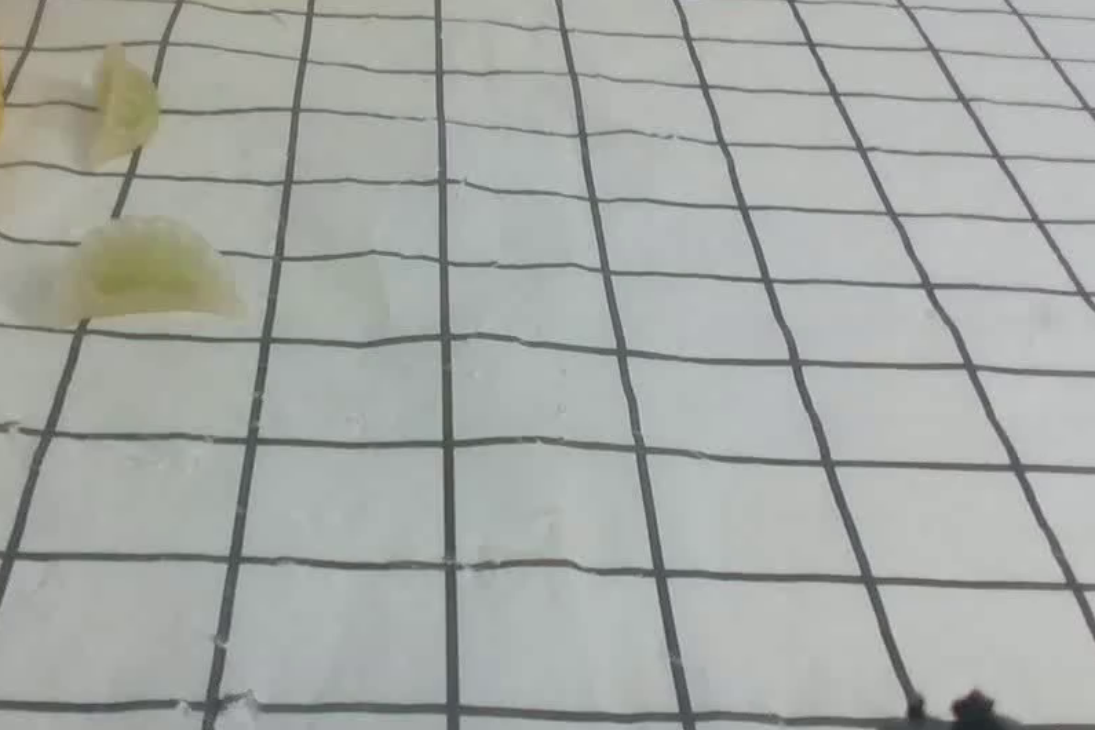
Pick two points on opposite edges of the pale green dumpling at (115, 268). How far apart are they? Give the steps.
True size ≈ 4.6 cm
Edges: (56, 272), (224, 263)
Size in the image = sqrt((224 - 56)^2 + (272 - 263)^2) = 168 px
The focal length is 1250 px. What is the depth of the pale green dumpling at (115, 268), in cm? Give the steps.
Distance from the camera = focal length * true size / size in the image = 1250 * 4.6 / 168 = 34.2 cm
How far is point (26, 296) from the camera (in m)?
0.343
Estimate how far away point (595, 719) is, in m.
0.254
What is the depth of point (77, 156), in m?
0.397
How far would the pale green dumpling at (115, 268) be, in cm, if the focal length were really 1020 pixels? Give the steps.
Distance from the camera = focal length * true size / size in the image = 1020 * 4.6 / 168 = 27.9 cm
